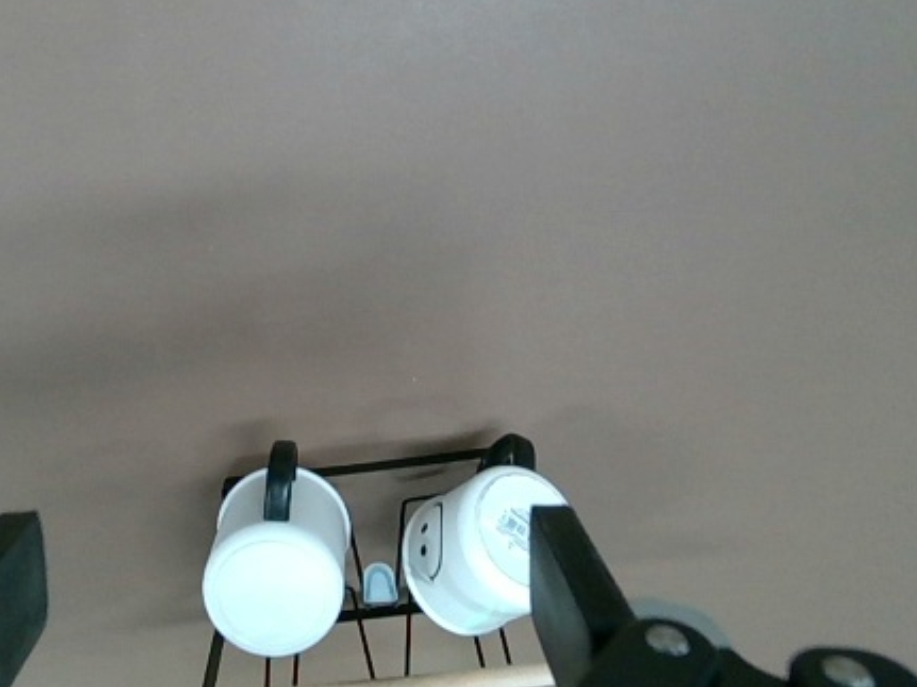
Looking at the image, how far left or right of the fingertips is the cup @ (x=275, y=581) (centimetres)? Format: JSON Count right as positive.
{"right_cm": -2.8}
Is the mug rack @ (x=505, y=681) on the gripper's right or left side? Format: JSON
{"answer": "right"}
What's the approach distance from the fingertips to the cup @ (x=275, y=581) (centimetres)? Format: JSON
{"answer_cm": 31.9}
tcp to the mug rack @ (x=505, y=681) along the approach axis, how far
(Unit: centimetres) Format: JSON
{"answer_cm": 32.4}
